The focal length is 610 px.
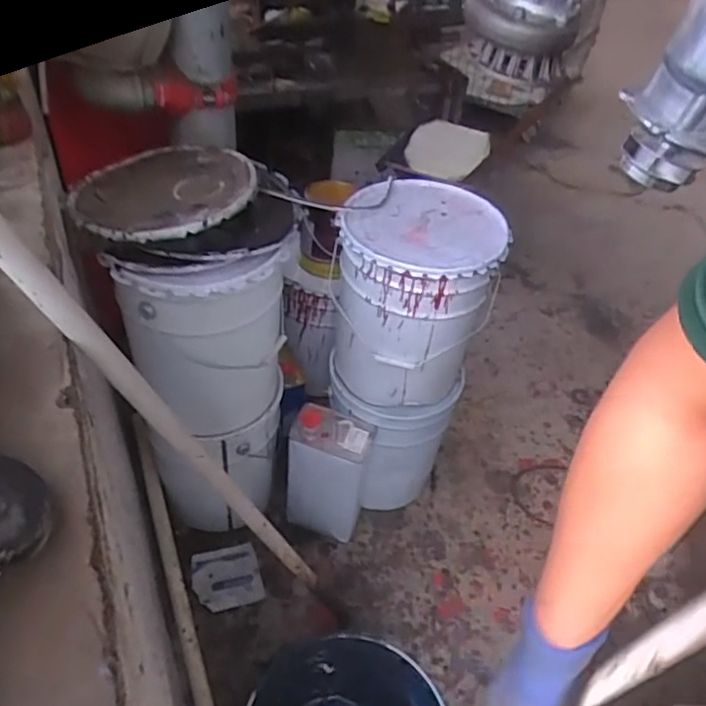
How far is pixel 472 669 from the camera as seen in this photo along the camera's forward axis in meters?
1.22

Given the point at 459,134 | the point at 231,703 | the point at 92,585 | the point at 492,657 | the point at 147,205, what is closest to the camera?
the point at 92,585

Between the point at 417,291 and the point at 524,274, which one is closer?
the point at 417,291

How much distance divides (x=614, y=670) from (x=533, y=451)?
1.18 meters

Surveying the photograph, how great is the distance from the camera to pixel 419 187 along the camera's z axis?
117.0cm

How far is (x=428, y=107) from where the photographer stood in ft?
7.84

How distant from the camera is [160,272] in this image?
887mm

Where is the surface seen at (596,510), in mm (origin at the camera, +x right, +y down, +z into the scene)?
(172, 112, 433)

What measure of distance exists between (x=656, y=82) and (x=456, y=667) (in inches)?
42.91

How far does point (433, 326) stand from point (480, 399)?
29.67 inches

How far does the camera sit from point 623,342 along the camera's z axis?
6.416ft

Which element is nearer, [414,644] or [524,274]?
[414,644]

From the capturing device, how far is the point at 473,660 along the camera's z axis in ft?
4.06

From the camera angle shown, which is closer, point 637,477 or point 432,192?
point 637,477

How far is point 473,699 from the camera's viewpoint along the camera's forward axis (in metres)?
1.19

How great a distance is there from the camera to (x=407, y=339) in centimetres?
109.9

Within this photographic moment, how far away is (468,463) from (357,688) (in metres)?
0.70

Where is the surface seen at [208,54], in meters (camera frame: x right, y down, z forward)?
(-0.245, -0.504, 1.035)

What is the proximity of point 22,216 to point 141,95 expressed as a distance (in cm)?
53.2

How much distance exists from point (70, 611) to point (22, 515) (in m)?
0.07

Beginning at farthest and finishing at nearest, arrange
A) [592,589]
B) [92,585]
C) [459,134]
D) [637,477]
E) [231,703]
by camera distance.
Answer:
[459,134], [231,703], [592,589], [637,477], [92,585]

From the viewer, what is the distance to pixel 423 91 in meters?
2.22

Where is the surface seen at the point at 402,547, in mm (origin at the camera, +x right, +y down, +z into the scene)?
(115, 449, 1415)
